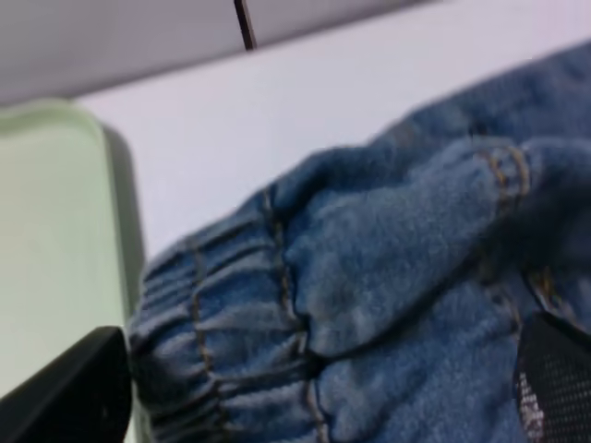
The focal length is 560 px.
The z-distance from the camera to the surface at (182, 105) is 24.5 centimetres.
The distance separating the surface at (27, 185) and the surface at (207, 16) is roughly 10.4 centimetres.
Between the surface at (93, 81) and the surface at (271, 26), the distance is 8.5 centimetres.
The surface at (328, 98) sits 23.3 centimetres from the camera.
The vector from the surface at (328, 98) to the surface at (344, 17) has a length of 4.5 centimetres.
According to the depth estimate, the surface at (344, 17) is 25.2 centimetres from the camera.
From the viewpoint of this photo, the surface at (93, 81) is 25.8 centimetres away.
